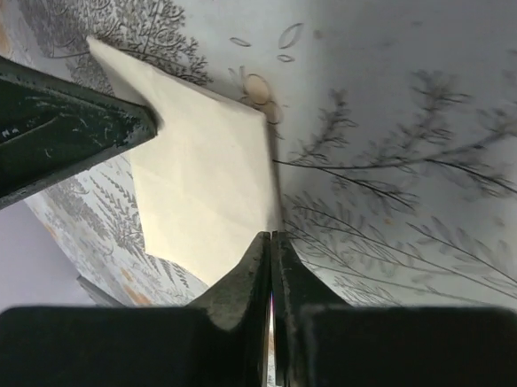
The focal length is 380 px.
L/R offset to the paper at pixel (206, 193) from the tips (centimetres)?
2.8 left
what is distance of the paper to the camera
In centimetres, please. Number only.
16.6
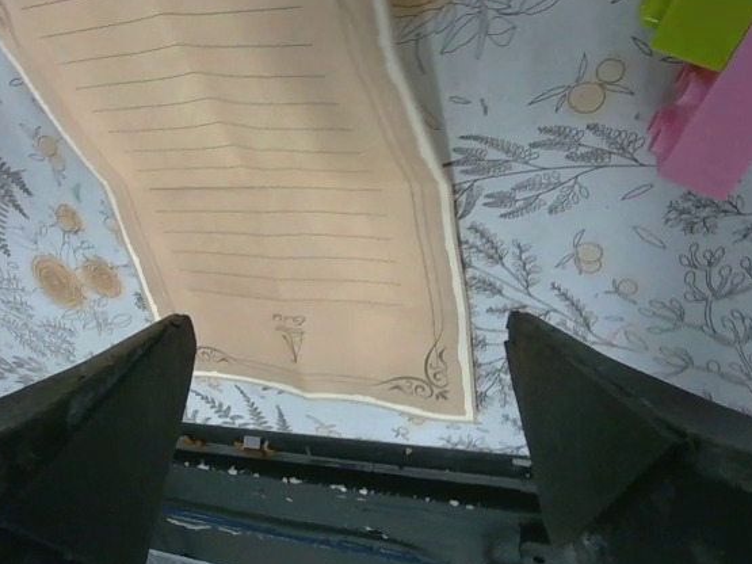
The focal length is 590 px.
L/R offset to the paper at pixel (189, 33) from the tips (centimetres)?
6.6 left
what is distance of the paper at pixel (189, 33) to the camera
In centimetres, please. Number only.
23.7
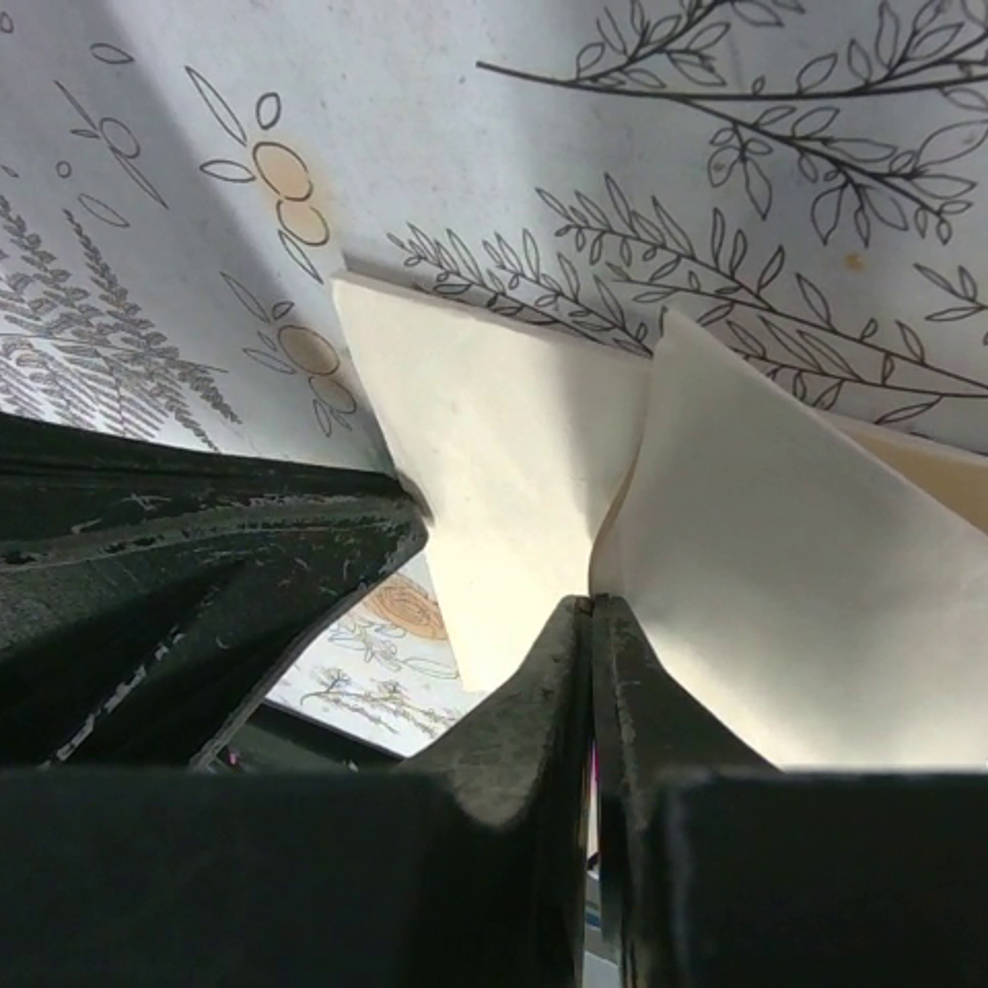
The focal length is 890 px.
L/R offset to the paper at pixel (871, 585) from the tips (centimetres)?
3.3 right
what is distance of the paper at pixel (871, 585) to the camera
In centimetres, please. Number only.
10.6
